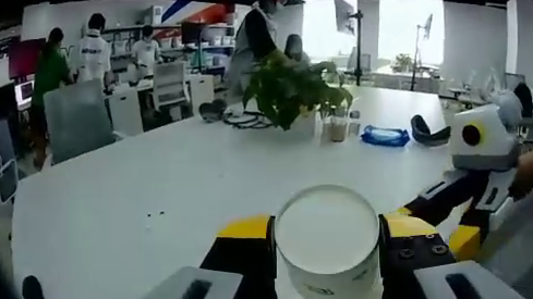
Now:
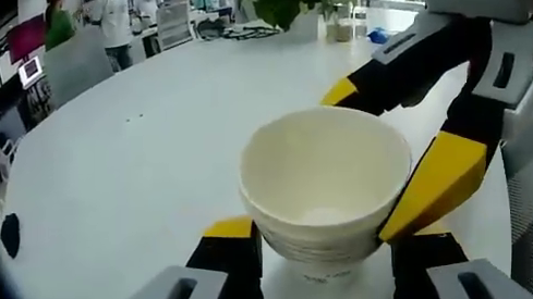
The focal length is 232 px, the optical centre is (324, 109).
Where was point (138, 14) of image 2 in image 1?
[135, 61]
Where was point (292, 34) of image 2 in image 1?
[291, 132]
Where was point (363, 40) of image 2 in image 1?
[355, 140]
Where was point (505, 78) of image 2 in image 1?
moved
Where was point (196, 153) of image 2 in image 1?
hidden
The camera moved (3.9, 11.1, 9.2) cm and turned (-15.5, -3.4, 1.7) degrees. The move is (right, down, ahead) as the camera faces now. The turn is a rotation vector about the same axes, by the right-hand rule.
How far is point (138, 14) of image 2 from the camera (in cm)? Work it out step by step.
Match in image 1: (135, 61)
Lens distortion: too large to triangulate
Estimated depth ≈ 265.8 cm
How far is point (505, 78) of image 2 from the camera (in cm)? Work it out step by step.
Match in image 1: it moved, so can't triangulate
Estimated depth ≈ 8.3 cm
